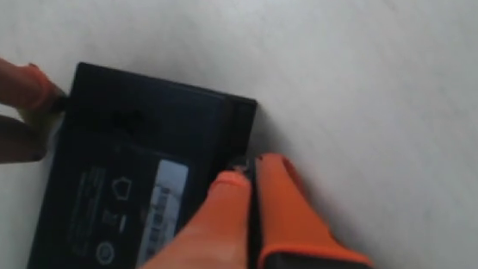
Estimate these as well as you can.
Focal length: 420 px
<question>How much left-right adjustment before the fingers are lined up with the pale barcode label? In centimeters, please.</question>
<answer>Left: 2.3 centimeters</answer>
